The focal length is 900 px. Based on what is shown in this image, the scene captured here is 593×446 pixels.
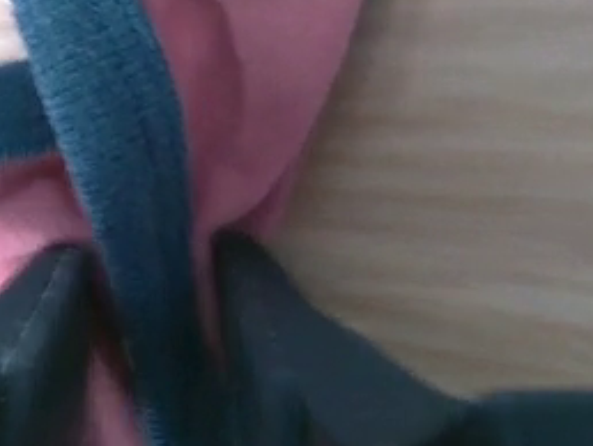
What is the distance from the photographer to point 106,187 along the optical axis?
11.3 centimetres

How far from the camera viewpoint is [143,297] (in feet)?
0.39

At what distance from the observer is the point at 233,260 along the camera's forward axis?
0.398 ft

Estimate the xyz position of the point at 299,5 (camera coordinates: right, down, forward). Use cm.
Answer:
(0.0, -2.9, 12.0)

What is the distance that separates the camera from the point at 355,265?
0.463 ft

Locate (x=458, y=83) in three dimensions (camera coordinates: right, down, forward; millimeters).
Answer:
(22, -19, 125)

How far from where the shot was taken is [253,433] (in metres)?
0.09

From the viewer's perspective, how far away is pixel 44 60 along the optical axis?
110mm

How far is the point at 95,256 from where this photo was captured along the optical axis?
0.420ft

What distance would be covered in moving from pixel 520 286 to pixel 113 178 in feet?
0.18

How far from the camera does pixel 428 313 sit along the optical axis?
136 millimetres

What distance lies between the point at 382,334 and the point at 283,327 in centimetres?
4.7

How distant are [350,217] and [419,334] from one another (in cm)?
2.0

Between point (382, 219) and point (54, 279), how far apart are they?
0.05 metres

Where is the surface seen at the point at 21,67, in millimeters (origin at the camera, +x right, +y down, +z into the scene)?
(-40, -22, 126)

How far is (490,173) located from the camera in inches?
4.95
